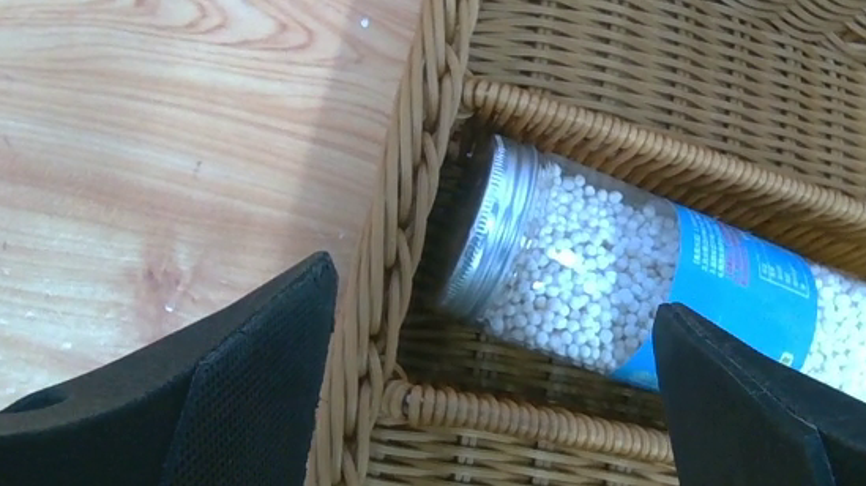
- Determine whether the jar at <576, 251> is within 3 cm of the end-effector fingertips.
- nope
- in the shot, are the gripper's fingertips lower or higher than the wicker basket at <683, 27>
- lower
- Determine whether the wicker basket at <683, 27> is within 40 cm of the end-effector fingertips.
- yep
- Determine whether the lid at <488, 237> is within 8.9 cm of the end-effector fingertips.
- yep
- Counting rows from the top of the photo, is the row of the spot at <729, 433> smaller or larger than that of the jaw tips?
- larger
